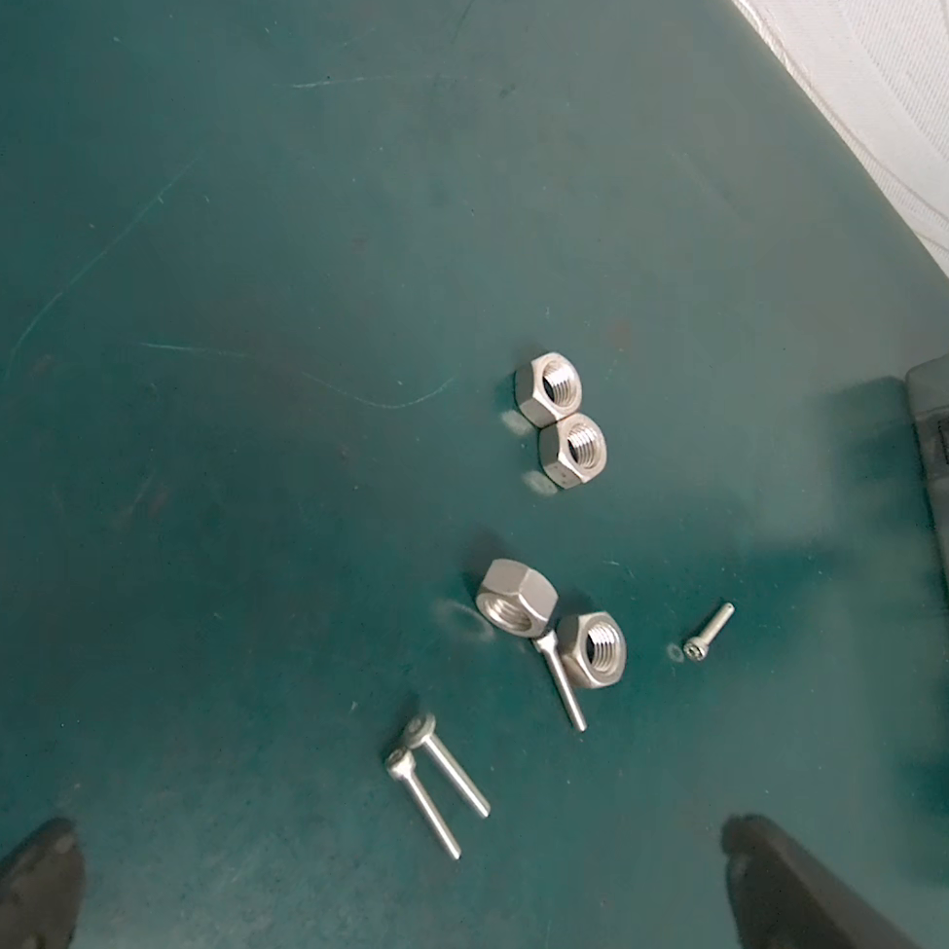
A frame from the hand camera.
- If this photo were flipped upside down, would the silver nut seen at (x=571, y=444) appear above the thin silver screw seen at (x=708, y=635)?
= no
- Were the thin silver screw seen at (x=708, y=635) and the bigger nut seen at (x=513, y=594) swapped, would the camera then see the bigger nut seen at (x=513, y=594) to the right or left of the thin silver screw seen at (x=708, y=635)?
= right
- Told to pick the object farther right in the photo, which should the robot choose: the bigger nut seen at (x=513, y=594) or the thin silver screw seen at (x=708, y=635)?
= the thin silver screw
